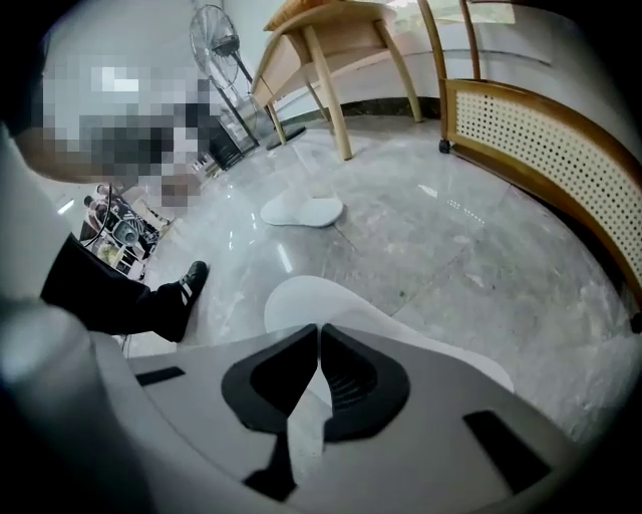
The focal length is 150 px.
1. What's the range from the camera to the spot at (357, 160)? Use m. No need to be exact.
0.42 m.
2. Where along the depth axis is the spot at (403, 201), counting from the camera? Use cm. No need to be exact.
26 cm.
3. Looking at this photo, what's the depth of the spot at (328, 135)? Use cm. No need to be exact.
73 cm.
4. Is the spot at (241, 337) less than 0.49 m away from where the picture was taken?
Yep.
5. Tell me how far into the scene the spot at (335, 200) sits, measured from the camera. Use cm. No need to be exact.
33 cm.
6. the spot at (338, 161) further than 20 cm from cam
Yep.
